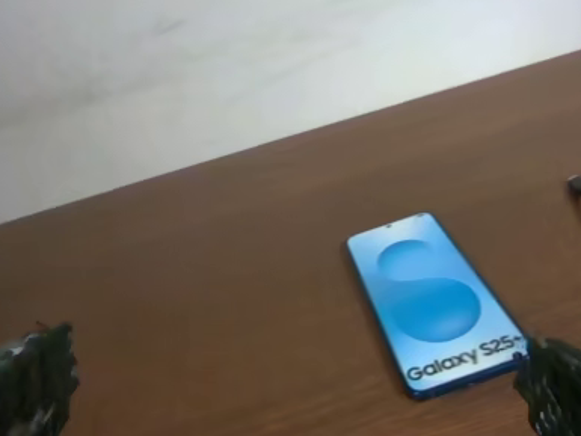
Question: I'm curious how wide the phone is. Give it in mm. No need to be exact.
Answer: 75

Question: what depth is the phone at
Give it in mm. No need to be exact.
Answer: 300

